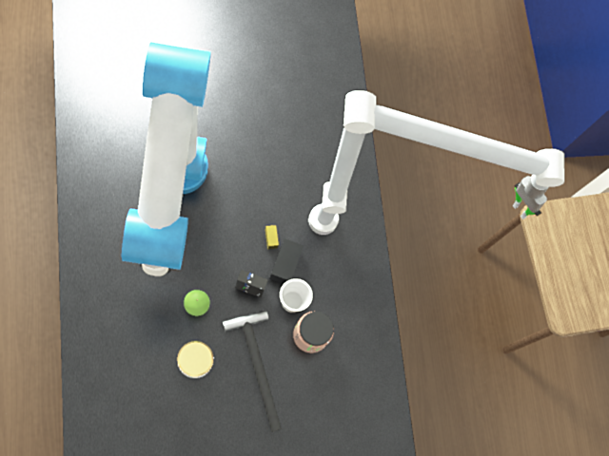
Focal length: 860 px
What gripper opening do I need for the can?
0.08 m
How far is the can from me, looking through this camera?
2.06 m
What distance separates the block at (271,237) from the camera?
2.17 m
